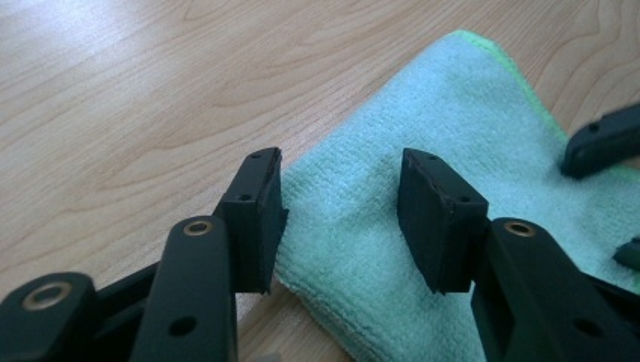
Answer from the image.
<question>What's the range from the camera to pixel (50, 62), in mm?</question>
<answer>139 mm</answer>
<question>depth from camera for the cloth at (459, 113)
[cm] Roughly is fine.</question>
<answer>11 cm</answer>
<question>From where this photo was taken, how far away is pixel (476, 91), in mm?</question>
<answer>121 mm</answer>
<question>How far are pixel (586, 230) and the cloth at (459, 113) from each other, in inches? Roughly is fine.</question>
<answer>2 in</answer>
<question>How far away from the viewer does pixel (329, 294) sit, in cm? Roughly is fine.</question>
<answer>8 cm</answer>
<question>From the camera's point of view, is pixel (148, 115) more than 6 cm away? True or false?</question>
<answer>true</answer>
